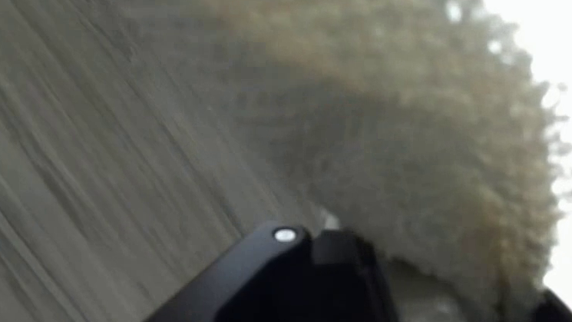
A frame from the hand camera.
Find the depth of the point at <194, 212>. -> 814 mm
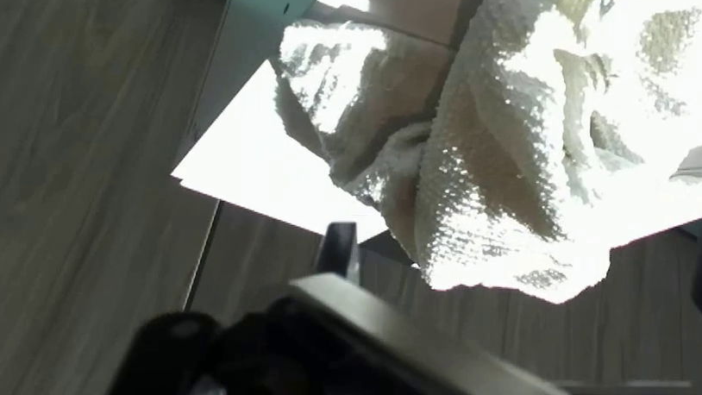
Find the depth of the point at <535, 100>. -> 216 mm
